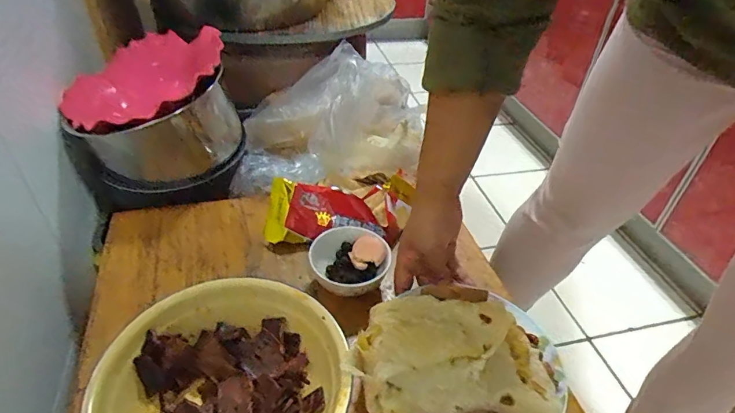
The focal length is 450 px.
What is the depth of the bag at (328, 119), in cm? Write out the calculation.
Edges: (245, 120), (424, 120)
Actual size ≈ 30.8 cm
Apparent size = 424 − 245 = 179 px
Distance = focal length × actual size / apparent size = 450 × 30.8 / 179 = 77.4 cm
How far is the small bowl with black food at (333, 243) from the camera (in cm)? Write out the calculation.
Edges: (308, 260), (391, 260)
Actual size ≈ 10.2 cm
Apparent size = 391 − 308 = 83 px
Distance = focal length × actual size / apparent size = 450 × 10.2 / 83 = 55.3 cm
